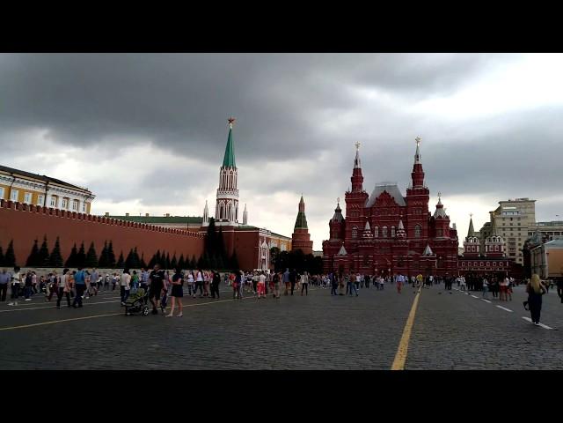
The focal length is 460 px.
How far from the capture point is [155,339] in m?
8.33

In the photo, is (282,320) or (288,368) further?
(282,320)

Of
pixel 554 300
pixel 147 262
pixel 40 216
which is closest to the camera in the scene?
pixel 554 300

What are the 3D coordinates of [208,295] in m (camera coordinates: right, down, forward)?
(-3.94, 4.56, 25.03)

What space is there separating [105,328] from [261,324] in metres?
3.54

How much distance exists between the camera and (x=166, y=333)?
30.1ft

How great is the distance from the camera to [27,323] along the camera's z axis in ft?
34.7

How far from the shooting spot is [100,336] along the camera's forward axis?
8.68 meters

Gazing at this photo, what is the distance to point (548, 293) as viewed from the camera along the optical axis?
118ft

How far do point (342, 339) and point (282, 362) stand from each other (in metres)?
2.54

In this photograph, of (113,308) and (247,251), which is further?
(247,251)

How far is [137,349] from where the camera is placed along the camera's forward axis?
7.23m

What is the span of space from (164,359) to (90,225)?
126 feet

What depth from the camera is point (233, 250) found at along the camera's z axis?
3009 inches

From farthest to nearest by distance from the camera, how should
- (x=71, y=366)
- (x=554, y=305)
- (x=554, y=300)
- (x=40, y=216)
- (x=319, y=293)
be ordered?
(x=40, y=216) → (x=319, y=293) → (x=554, y=300) → (x=554, y=305) → (x=71, y=366)

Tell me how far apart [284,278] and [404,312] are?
13.2 meters

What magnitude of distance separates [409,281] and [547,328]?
183 feet

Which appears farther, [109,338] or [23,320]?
[23,320]

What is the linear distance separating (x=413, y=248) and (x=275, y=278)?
2391 inches

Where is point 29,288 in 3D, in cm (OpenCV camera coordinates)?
(-1066, 326, 1952)

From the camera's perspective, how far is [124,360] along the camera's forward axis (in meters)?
6.30

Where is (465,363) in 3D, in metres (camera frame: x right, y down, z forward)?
(2.55, 2.10, 6.39)

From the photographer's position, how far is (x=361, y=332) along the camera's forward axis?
31.8 ft
